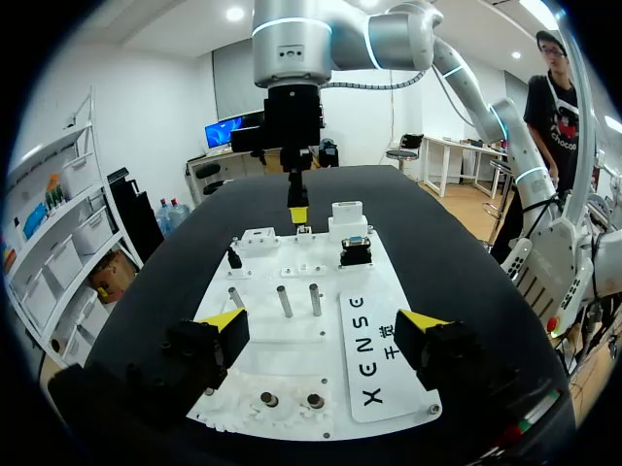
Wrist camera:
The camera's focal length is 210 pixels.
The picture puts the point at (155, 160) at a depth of 1.6 metres.
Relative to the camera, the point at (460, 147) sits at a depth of 1.9 metres.
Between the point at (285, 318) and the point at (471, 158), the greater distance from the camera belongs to the point at (471, 158).
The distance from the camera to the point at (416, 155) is 2.0 metres.
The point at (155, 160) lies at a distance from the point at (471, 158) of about 4.4 metres.
